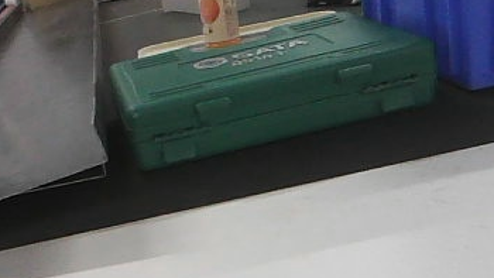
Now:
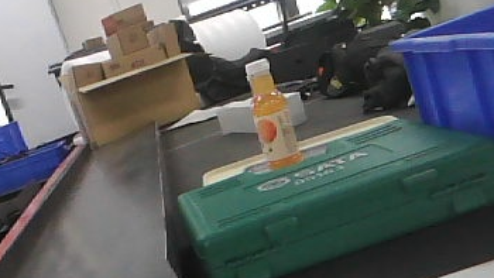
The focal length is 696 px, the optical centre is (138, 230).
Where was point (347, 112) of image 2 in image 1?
[291, 3]
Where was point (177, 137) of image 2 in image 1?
[115, 9]
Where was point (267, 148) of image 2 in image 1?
[207, 29]
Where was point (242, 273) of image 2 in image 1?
[167, 149]
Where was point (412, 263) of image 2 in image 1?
[334, 156]
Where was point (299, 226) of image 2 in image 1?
[231, 107]
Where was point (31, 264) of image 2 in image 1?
out of view
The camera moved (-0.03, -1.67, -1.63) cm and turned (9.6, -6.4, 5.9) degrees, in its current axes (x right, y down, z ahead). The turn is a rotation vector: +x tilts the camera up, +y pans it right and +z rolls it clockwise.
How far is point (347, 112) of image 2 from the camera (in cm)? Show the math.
In image 1: (291, 3)
Lens distortion: small
Corrected for the turn = (291, 3) rotated by (-9.6, 6.4, -5.9) degrees = (348, 104)
Shift in y = 104 - 112 = -8 px, too small to triangulate
Estimated depth ~ 163.7 cm
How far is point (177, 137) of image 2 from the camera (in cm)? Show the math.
In image 1: (115, 9)
Lens distortion: small
Corrected for the turn = (115, 9) rotated by (-9.6, 6.4, -5.9) degrees = (176, 131)
Shift in y = 131 - 137 = -6 px, too small to triangulate
Estimated depth ~ 228.1 cm
